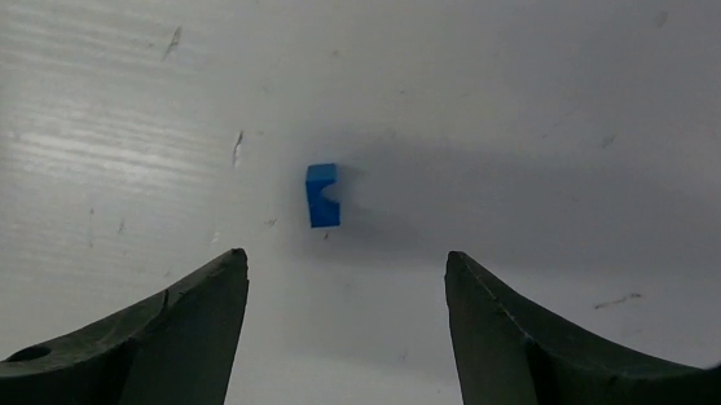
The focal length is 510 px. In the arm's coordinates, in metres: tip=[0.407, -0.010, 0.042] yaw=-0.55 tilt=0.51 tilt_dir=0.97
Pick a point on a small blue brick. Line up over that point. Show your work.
Small blue brick: at (322, 194)
Where the gripper would land: (345, 223)
Gap right in the image ≈ -0.007 m
Gap up in the image ≈ 0.011 m
Image right, in the arm's axes = (cos(yaw), sin(yaw)) = (cos(-0.55), sin(-0.55)) = (0.853, -0.523)
Image up, in the arm's axes = (-sin(yaw), cos(yaw)) = (0.523, 0.853)
Move = gap right * image right + gap up * image up = -0.007 * (0.853, -0.523) + 0.011 * (0.523, 0.853) = (0.000, 0.013) m
Goal = tip + move = (0.407, -0.010) + (0.000, 0.013) = (0.407, 0.003) m
Distance to move = sqrt(0.000^2 + 0.013^2) = 0.013 m
Lined up before moving (within 0.02 m)? 0.013 < 0.02, so yes
